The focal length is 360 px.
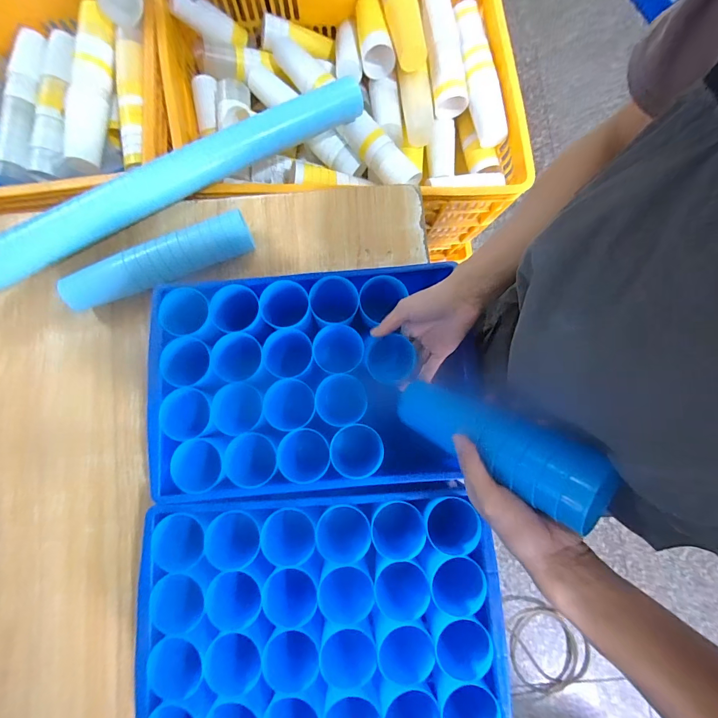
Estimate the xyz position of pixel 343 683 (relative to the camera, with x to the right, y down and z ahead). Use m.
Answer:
(-0.016, 0.350, 0.388)

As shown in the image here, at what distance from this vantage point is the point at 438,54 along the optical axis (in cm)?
70.1

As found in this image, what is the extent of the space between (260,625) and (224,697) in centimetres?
7.6

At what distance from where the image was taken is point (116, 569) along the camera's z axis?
50.0 cm

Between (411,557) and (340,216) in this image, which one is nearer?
(411,557)

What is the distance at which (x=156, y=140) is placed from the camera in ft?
2.036

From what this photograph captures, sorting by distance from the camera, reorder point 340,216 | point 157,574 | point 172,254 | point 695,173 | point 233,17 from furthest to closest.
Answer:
point 233,17
point 340,216
point 172,254
point 157,574
point 695,173

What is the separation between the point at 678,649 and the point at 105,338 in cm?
70.6

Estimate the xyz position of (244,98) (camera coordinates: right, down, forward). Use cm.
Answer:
(-21.6, -49.2, 67.9)

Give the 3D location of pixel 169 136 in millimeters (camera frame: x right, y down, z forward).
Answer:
(-354, -417, 672)

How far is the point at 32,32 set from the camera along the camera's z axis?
0.684m

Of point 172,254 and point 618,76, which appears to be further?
point 618,76

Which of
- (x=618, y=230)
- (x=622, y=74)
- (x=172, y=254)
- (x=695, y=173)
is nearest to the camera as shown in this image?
(x=695, y=173)

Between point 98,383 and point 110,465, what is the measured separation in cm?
12.5

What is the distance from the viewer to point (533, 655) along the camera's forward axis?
1148 millimetres

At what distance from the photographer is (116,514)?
522mm

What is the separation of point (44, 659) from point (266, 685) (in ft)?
1.103

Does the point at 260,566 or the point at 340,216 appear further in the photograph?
the point at 340,216

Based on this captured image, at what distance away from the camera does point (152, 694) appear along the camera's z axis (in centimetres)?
38.4

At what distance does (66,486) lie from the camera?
20.85 inches

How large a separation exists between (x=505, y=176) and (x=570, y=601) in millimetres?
735

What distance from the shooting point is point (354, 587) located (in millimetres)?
429

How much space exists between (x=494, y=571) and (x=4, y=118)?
110.0 centimetres
